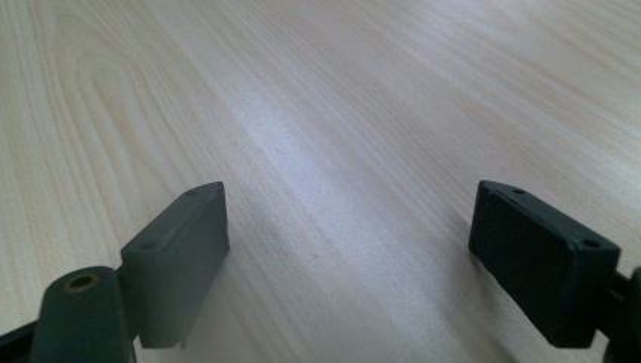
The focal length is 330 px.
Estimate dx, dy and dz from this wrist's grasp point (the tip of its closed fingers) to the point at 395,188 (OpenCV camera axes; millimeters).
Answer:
(18, -6, 2)

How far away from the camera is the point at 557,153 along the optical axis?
121mm

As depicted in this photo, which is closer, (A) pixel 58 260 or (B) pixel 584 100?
(A) pixel 58 260

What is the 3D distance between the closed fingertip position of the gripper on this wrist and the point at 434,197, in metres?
0.031

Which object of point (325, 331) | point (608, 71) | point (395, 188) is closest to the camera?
point (325, 331)

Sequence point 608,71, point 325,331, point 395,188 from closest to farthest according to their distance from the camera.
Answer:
1. point 325,331
2. point 395,188
3. point 608,71

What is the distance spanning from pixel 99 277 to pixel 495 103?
0.468ft

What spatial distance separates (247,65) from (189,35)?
0.118 ft

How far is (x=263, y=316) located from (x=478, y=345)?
2.40 inches

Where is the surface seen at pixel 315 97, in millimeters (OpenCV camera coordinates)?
(-2, -35, 134)

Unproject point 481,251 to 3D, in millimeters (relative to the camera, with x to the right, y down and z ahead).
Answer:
(46, 20, 93)

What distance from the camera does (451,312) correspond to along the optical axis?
95mm

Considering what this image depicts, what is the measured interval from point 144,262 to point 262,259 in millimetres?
45

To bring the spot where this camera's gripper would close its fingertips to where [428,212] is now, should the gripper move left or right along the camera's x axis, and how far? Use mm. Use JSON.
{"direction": "right", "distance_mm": 28}

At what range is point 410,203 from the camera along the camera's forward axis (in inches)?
4.40

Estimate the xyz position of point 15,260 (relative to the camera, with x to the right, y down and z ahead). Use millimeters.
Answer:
(-96, 25, 103)

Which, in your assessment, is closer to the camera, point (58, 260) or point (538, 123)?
point (58, 260)

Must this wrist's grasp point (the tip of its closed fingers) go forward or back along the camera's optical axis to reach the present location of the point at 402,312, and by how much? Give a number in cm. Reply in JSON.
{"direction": "back", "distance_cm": 1.7}

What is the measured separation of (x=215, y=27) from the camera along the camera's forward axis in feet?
0.511

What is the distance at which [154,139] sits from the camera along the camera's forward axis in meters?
0.125

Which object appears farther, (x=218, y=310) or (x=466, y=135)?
(x=466, y=135)

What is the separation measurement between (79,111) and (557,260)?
165 millimetres

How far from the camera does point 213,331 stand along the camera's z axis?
0.093 meters

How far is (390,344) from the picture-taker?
0.091 metres

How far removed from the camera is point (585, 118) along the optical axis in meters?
0.129

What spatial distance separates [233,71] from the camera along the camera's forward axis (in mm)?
142

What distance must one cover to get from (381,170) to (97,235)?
0.322 feet
